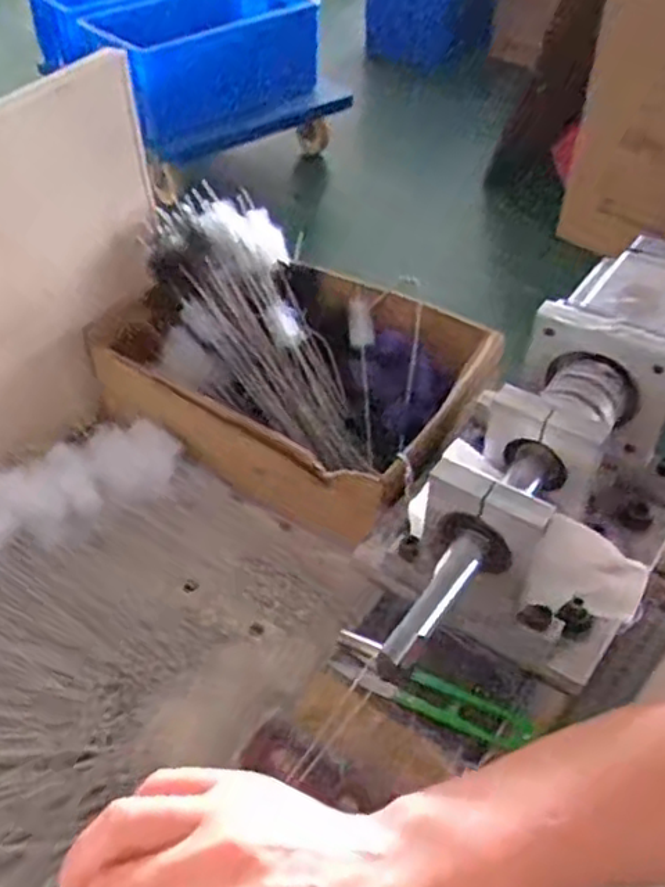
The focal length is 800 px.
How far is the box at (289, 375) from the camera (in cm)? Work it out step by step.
Edges: (147, 239), (468, 413)
True size ~ 28.6 cm
Apparent size = sqrt((468 - 147)**2 + (413 - 239)**2) = 365 px
Depth = focal length * true size / apparent size = 800 * 28.6 / 365 = 62.7 cm
